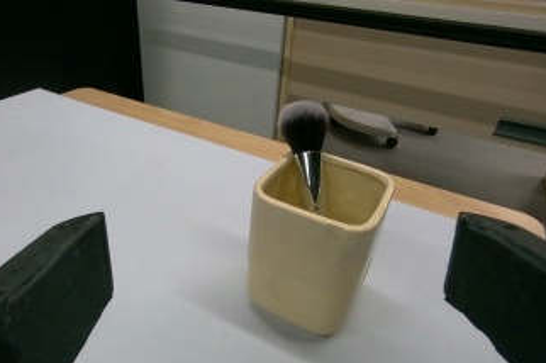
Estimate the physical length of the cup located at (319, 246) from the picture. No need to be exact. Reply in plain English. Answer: 125 millimetres, roughly.
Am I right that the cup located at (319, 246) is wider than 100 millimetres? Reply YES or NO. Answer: NO
